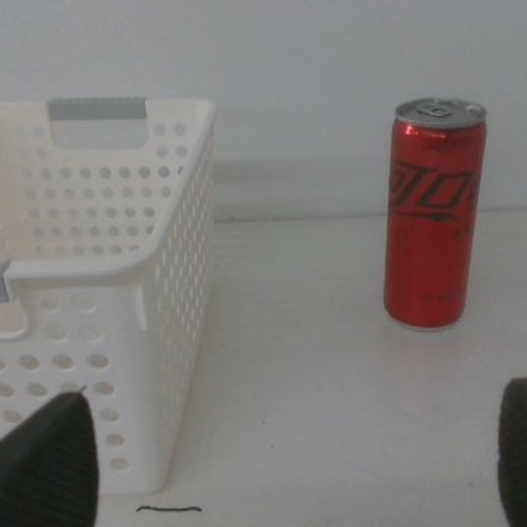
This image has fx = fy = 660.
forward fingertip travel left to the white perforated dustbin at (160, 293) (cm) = 18.2
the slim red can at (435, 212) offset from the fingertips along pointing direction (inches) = 11.5
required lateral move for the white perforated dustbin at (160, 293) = left
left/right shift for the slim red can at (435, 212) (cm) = right 9.4
